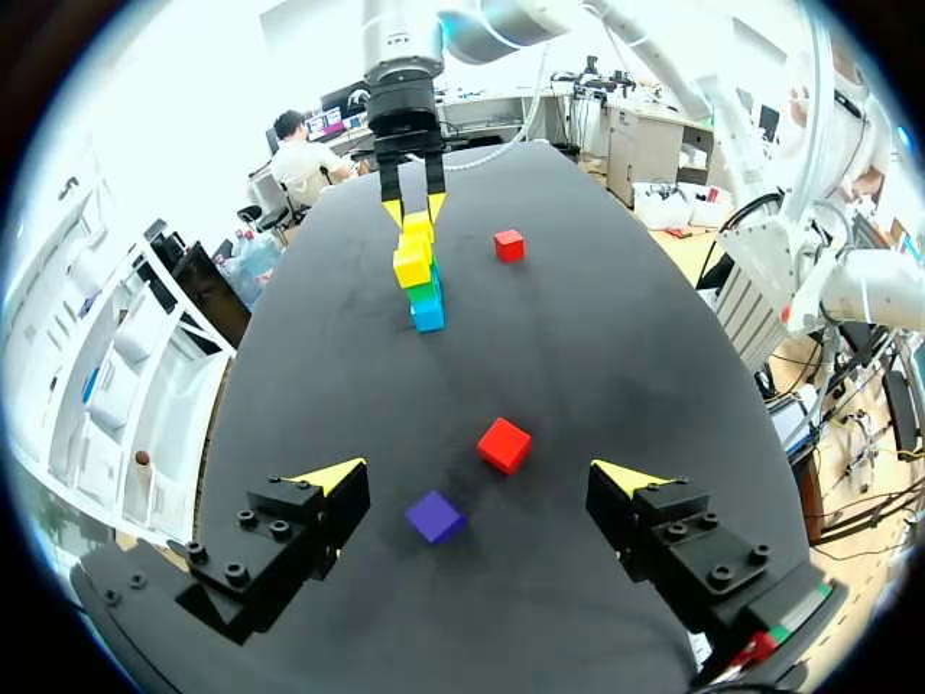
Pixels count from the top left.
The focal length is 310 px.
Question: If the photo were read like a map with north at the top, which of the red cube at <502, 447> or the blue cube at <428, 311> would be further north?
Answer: the blue cube

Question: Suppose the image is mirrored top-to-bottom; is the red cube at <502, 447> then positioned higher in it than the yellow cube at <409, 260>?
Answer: yes

